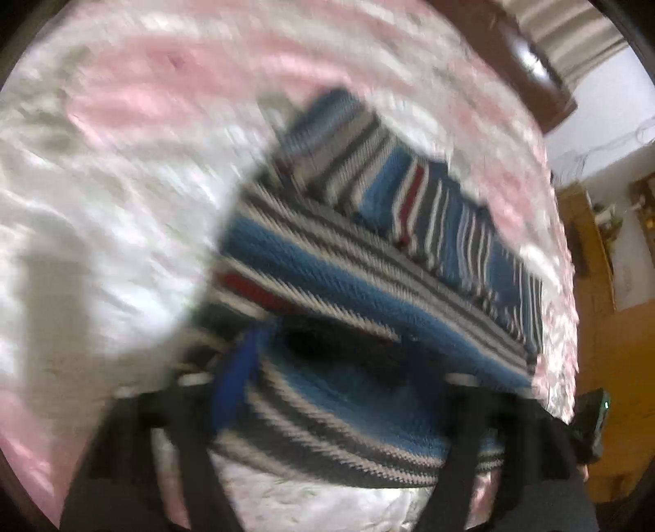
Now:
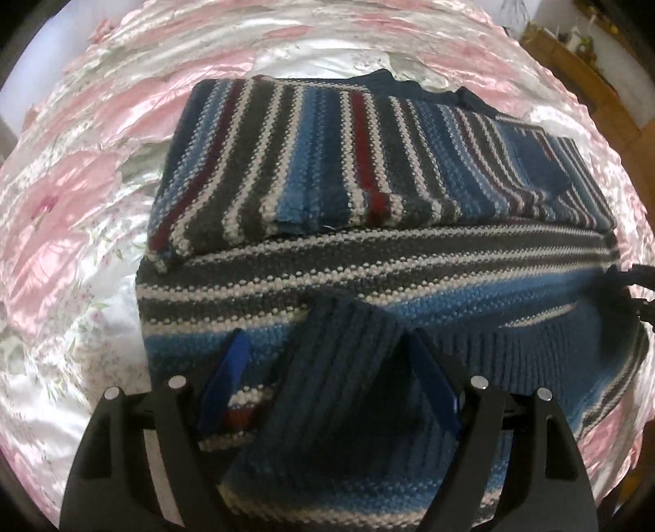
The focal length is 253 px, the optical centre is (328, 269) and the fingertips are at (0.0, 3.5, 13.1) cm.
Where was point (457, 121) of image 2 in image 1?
[468, 221]
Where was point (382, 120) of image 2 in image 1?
[426, 192]
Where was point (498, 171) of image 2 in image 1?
[475, 265]
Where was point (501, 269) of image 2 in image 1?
[448, 318]
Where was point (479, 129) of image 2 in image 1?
[479, 235]
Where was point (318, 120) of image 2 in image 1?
[393, 169]
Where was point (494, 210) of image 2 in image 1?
[460, 283]
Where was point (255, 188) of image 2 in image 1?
[349, 182]
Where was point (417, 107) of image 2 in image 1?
[450, 197]
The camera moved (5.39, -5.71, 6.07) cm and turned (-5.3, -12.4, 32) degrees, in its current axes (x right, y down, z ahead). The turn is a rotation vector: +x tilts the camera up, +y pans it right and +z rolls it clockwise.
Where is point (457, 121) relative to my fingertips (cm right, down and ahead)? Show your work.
Same point in image 1: (468, 221)
Lens distortion: too large to triangulate
Estimated depth ≈ 19.6 cm
Right of the camera ≈ 13.0 cm
Down from the camera ≈ -14.8 cm
Offset = (right, down, depth) - fingertips = (13.0, -14.8, 19.6) - (0.0, 3.5, 13.1) = (13.0, -18.3, 6.5) cm
Between the fingers? no
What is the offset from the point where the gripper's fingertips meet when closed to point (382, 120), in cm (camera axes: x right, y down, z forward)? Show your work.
Same point in image 1: (426, 192)
Lens distortion: significant, but it mostly cancels in the depth
Corrected for the turn = (426, 192) rotated by (5.3, 12.4, -32) degrees = (425, 95)
Disparity in x = 425 - 382 = 43 px
Pixels from centre = 425 - 328 = 97 px
Depth = (focal length · move right - pixels from centre · move ahead) / disparity = (253 · 5.39 - 97 · 6.07) / 43 = (1363.67 - 588.79) / 43 = 774.88 / 43 = 18.0 cm
Right of the camera ≈ 4.5 cm
Down from the camera ≈ -12.4 cm
Offset = (right, down, depth) - fingertips = (4.5, -12.4, 18.0) - (0.0, 3.5, 13.1) = (4.5, -15.9, 4.9) cm
Between the fingers? no
